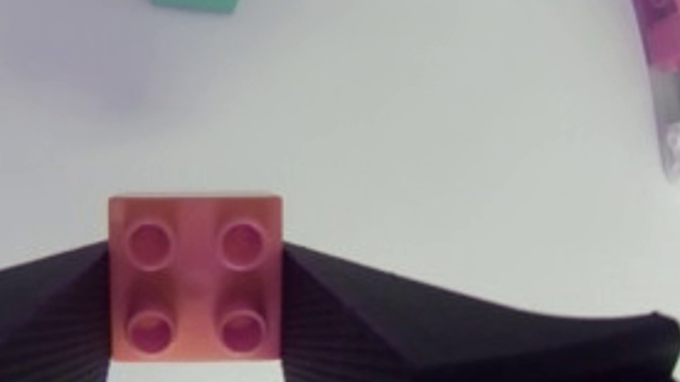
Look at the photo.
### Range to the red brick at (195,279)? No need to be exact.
Approx. 97 mm

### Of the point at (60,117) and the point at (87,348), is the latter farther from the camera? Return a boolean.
False

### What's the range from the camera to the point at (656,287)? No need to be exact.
Approx. 264 mm

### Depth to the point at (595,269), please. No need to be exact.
Approx. 249 mm

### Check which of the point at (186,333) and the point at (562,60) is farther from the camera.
The point at (562,60)

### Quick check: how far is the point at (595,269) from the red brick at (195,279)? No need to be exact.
Approx. 215 mm

